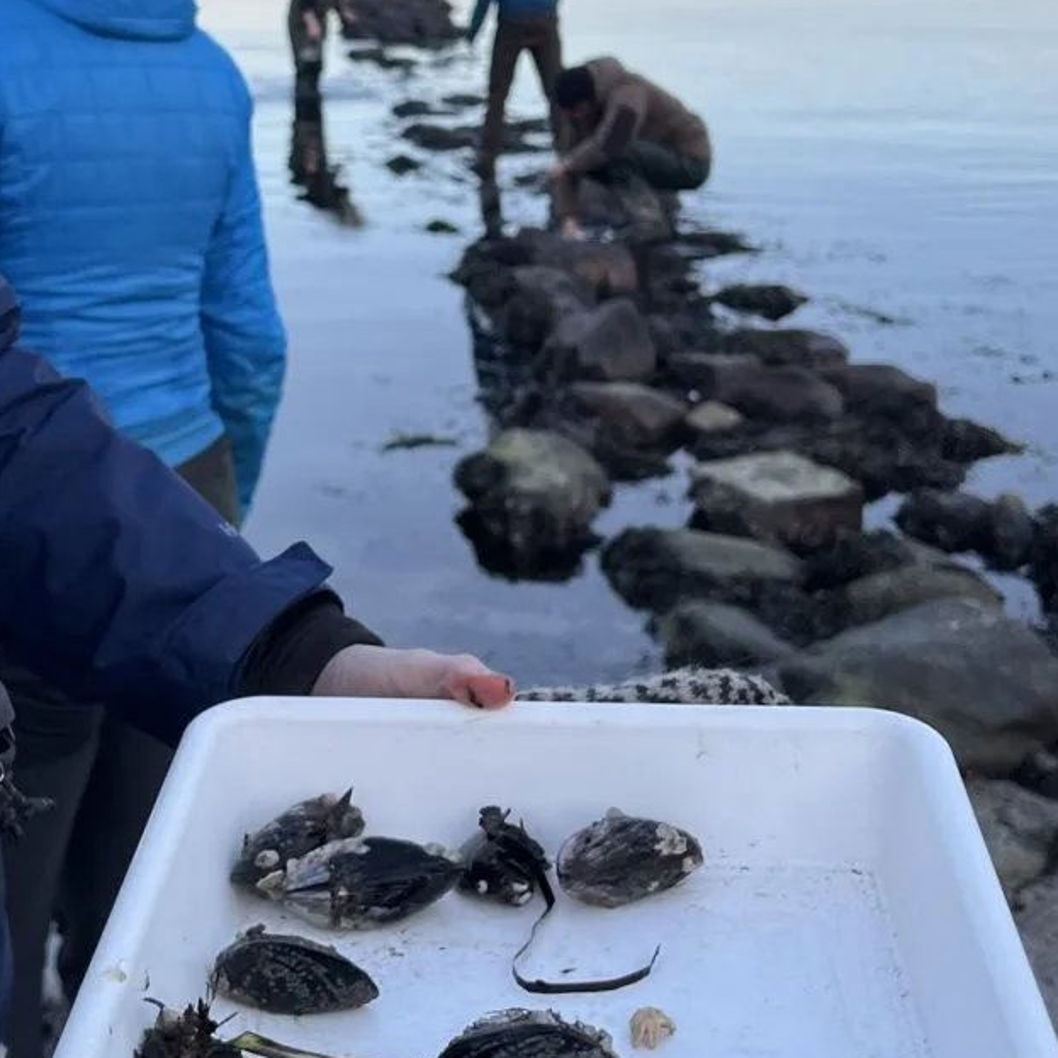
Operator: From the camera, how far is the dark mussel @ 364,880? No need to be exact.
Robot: 93 centimetres
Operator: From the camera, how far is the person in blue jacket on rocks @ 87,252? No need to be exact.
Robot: 190 centimetres
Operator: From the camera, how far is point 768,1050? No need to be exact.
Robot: 86 centimetres
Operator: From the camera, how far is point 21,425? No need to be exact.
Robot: 106 centimetres
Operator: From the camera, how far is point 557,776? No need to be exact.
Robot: 97 centimetres
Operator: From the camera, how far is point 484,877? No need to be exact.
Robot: 95 centimetres
